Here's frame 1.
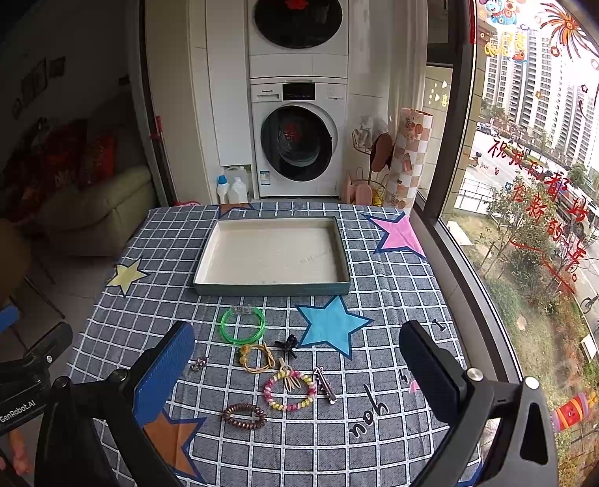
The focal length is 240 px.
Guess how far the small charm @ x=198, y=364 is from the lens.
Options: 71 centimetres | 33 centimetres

33 centimetres

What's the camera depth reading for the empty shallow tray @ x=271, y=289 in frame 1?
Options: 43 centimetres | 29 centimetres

43 centimetres

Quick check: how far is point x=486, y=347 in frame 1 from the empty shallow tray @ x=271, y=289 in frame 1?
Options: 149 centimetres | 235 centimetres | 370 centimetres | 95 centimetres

95 centimetres

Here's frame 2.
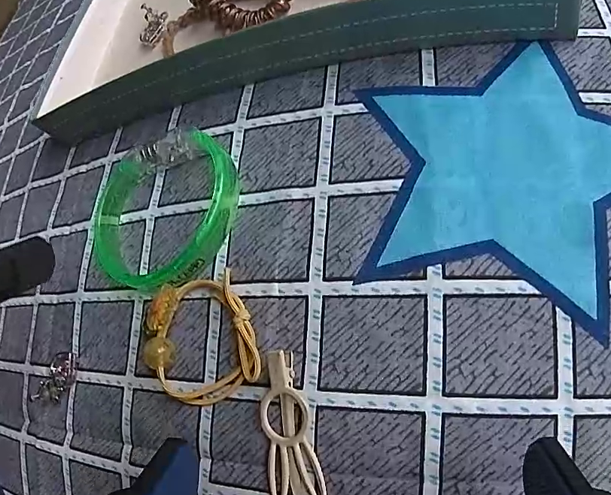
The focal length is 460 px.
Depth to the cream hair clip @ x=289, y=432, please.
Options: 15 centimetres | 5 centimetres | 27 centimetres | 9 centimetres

15 centimetres

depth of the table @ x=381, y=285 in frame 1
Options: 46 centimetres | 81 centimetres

46 centimetres

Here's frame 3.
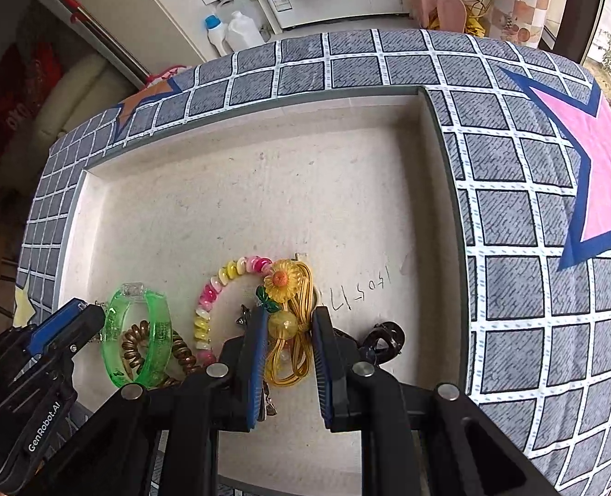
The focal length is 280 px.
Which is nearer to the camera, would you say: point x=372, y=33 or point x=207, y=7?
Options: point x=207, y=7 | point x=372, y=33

point x=372, y=33

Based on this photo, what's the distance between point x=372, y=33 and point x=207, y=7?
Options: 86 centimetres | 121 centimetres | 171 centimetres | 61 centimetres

121 centimetres

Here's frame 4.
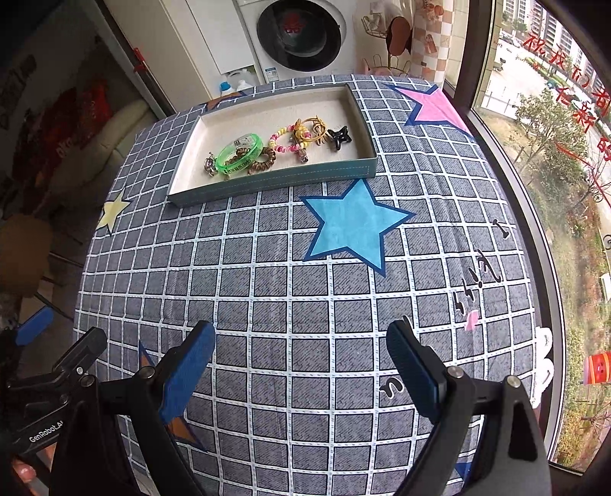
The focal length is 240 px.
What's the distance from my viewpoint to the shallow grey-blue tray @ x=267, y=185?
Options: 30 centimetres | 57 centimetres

30 centimetres

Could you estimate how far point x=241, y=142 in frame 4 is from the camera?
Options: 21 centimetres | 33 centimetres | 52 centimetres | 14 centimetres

33 centimetres

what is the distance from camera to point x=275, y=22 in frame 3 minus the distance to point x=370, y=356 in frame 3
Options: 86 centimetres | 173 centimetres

86 centimetres

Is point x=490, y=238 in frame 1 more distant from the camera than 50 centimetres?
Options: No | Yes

Yes

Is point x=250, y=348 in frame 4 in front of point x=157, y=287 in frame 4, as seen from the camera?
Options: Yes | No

Yes

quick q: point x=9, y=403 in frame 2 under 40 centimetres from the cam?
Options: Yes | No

Yes

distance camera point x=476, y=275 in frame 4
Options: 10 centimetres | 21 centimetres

21 centimetres

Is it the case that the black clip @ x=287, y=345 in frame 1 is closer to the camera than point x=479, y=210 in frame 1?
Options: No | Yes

Yes

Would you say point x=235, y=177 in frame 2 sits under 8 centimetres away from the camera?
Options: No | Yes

No

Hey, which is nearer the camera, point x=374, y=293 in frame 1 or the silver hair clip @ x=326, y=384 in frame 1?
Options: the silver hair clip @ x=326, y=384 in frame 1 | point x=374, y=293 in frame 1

the silver hair clip @ x=326, y=384 in frame 1

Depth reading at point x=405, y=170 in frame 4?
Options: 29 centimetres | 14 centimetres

29 centimetres

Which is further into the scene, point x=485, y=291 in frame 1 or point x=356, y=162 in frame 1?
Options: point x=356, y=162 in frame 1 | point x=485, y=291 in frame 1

point x=356, y=162 in frame 1

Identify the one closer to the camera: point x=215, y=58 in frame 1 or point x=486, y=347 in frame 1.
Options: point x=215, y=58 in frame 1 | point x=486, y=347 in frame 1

point x=486, y=347 in frame 1

